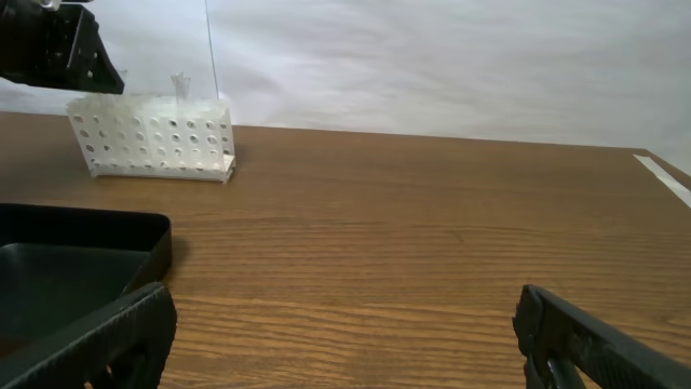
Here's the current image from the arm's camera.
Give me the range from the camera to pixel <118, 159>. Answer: 45 cm.
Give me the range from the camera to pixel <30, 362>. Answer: 6 cm.
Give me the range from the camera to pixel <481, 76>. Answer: 58 cm.
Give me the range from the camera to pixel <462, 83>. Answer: 58 cm.
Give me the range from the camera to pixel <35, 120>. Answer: 59 cm.
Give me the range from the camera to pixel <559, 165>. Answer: 57 cm.
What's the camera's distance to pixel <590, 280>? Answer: 35 cm.
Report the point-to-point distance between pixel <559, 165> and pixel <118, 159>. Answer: 65 cm.
